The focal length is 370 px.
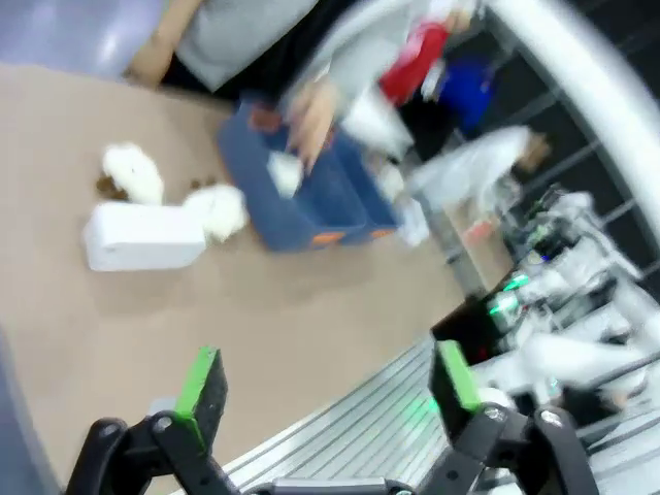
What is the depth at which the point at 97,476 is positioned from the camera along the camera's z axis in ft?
0.222

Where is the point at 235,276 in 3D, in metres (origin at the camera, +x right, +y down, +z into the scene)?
(-0.132, 0.034, 0.515)

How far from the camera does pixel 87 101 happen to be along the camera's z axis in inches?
17.30

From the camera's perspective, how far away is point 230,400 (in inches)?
16.10

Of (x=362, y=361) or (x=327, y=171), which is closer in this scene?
(x=362, y=361)

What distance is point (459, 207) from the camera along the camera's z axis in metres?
2.350

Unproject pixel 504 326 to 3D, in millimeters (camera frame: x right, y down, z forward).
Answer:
(975, 408, 1902)

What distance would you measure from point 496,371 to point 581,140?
3.913 m

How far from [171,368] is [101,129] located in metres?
0.346

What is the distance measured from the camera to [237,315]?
0.484m

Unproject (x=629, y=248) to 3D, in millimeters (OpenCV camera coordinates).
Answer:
(3336, -56, 3209)

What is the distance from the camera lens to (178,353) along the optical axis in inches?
15.47

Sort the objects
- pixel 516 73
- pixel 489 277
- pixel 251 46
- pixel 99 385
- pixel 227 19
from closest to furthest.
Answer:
1. pixel 99 385
2. pixel 227 19
3. pixel 251 46
4. pixel 489 277
5. pixel 516 73

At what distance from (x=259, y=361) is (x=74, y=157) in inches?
14.32

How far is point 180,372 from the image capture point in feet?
1.254

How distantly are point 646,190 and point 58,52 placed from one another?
4702mm

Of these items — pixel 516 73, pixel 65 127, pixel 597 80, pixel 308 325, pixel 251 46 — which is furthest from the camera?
pixel 516 73

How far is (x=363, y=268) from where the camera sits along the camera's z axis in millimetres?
789

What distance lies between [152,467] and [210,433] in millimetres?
26

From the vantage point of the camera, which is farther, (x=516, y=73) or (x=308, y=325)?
(x=516, y=73)

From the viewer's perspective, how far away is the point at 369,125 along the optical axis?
4.890 feet

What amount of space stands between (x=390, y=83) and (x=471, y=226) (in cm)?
112.4

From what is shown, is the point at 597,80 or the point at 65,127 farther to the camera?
the point at 597,80
